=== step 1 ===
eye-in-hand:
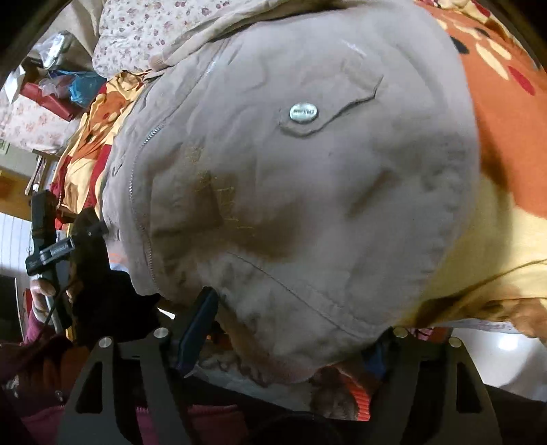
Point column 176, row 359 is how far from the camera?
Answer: It's roughly 2.5 in from the lens.
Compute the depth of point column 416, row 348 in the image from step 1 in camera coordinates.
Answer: 2.3 in.
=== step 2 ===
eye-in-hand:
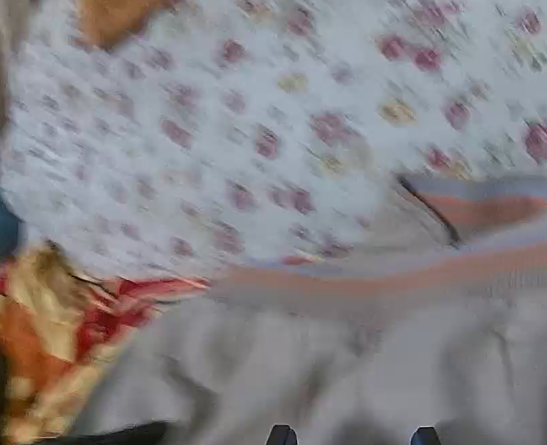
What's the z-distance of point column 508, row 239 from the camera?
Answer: Close to 7.9 in.
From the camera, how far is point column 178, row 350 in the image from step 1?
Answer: About 2.6 in.
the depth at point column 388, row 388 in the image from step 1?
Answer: 1.8 in, roughly.
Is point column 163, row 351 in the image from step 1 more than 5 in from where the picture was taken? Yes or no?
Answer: no
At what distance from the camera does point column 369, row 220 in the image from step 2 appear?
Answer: Approximately 12.6 in.
